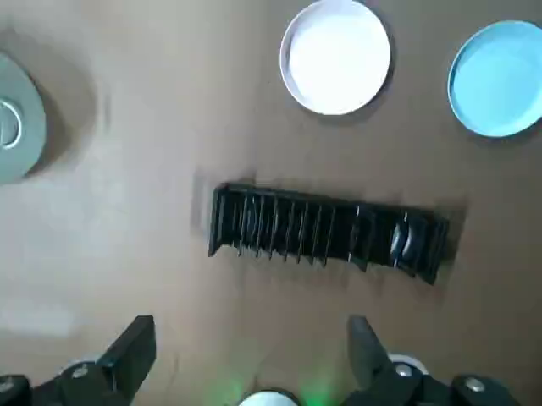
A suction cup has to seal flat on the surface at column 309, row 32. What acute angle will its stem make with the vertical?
2°

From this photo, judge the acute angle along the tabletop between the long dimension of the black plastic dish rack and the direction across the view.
7°

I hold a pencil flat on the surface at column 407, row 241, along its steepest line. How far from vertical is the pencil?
62°

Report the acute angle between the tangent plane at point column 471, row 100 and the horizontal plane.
1°

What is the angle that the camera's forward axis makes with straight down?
11°

